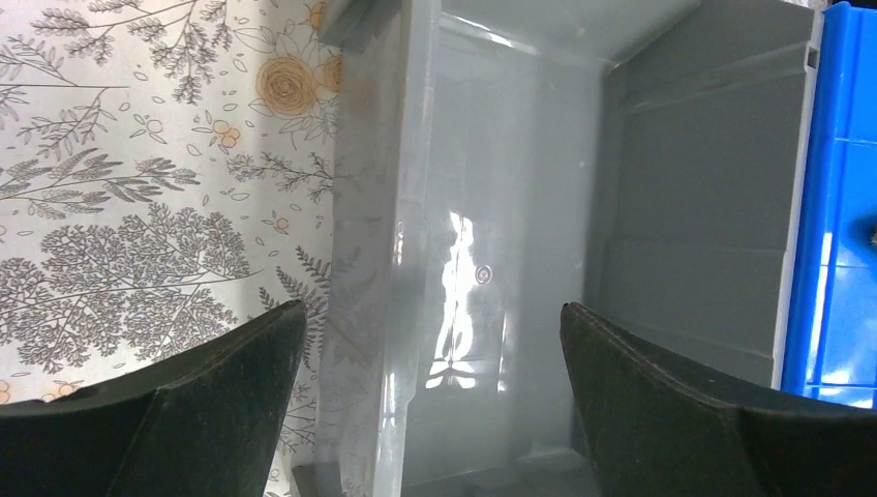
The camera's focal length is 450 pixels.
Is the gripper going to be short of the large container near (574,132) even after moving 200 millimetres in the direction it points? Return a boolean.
True
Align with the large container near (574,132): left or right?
Right
